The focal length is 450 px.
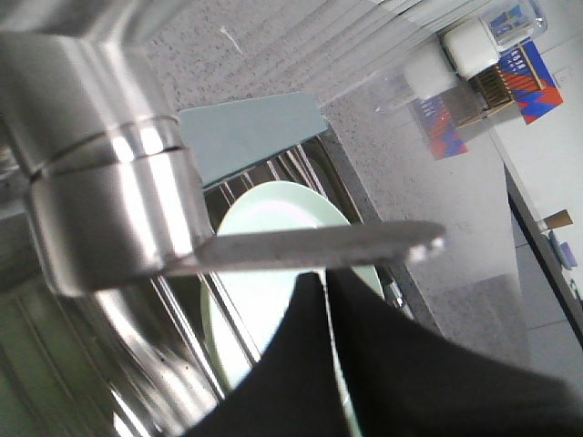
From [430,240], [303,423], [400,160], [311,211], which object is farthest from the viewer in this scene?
[400,160]

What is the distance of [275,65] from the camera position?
1.265ft

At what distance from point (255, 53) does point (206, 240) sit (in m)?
0.274

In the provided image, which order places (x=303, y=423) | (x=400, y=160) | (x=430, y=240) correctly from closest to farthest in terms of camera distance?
(x=303, y=423) < (x=430, y=240) < (x=400, y=160)

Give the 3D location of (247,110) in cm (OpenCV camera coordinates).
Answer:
(-2.2, -5.9, 30.3)

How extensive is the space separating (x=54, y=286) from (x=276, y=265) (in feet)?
0.186

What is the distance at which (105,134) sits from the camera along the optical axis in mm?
104

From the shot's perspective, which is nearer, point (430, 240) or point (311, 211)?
point (430, 240)

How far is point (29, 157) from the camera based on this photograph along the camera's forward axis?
0.350 feet

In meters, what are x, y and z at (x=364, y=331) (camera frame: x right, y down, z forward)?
(0.016, 0.025, 0.084)

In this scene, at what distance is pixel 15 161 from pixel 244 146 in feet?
0.572

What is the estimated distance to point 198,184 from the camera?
12.6 centimetres

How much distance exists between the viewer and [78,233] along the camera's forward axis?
0.106 metres

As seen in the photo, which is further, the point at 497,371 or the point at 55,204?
the point at 55,204

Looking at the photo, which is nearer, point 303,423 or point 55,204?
point 303,423

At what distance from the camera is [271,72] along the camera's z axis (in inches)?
14.69

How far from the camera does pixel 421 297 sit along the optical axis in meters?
0.465

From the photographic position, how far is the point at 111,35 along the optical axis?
10.2 centimetres

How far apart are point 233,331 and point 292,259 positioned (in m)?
0.187

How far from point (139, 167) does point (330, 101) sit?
379mm

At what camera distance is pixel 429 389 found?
6.2 centimetres

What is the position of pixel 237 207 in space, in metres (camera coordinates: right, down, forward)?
(-0.028, 0.006, 0.296)

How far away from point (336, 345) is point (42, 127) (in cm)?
8.3
